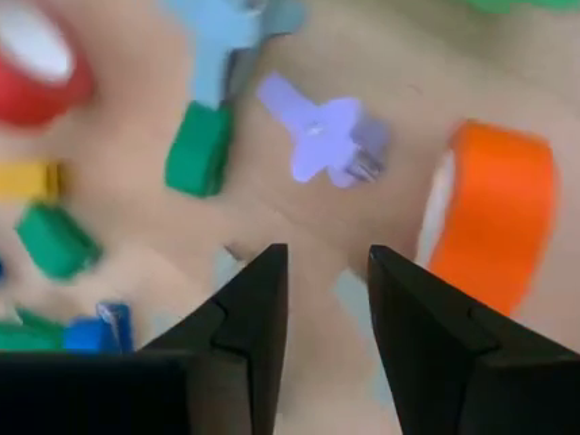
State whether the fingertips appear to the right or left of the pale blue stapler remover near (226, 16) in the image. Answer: right
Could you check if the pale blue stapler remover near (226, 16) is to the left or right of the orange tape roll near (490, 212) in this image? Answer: left
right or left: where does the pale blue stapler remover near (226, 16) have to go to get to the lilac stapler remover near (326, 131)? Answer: right
